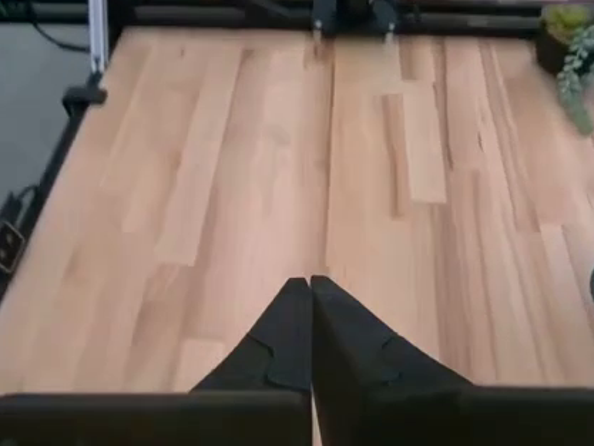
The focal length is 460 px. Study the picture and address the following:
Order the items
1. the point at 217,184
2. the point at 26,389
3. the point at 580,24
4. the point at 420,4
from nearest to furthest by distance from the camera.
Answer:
1. the point at 26,389
2. the point at 217,184
3. the point at 580,24
4. the point at 420,4

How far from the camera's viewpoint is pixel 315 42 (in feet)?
2.28

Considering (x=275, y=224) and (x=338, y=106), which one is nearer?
(x=275, y=224)

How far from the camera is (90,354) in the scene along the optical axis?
43.4 centimetres

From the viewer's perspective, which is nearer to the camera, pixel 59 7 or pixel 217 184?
pixel 217 184

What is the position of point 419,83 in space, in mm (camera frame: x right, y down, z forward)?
(168, -193, 647)

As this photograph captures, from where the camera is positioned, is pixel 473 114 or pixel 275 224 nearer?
pixel 275 224

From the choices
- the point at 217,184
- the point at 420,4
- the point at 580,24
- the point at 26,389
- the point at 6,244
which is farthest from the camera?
the point at 420,4

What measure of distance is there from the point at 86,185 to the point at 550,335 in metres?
0.53

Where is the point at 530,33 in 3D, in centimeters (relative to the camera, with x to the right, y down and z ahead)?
(34.0, -27.8, 69.2)

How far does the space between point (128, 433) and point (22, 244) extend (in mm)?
539

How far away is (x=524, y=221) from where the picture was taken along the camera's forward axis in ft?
1.73

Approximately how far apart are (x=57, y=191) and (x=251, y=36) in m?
0.37

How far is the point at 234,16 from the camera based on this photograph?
0.70 metres

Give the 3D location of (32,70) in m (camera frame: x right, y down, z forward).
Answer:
(-1.197, -0.688, 1.975)

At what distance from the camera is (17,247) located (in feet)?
1.57

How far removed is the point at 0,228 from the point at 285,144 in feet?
1.10

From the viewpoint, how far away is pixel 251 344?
70 mm

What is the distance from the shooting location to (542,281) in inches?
19.17

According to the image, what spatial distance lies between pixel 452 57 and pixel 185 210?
0.44 meters

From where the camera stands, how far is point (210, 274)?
483mm

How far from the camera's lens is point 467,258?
0.50 meters

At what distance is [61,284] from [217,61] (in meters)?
0.39
